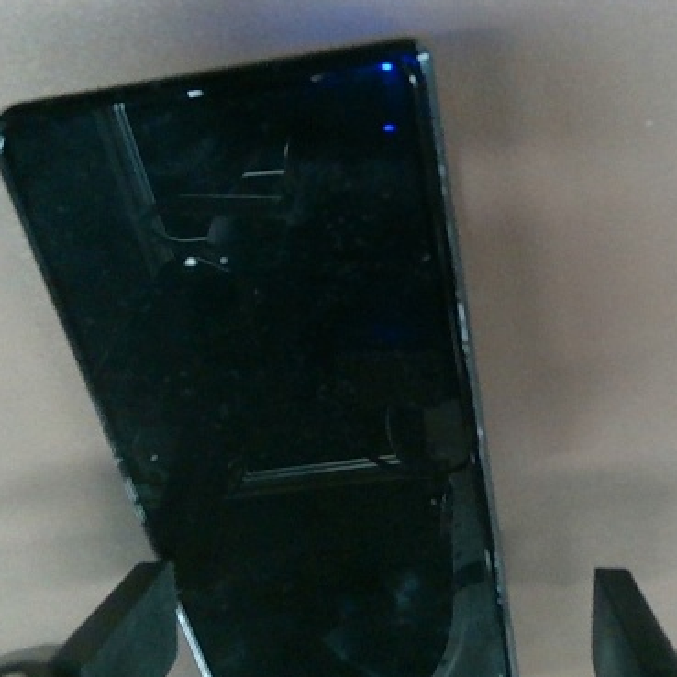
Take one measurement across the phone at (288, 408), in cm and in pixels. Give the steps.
True size: about 7.0 cm
Edge pixels: (107, 435), (475, 382)
Size in pixels = sqrt((475 - 107)^2 + (435 - 382)^2) = 372 px
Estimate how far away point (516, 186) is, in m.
0.128
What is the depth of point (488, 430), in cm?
15.1
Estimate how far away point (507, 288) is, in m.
0.137
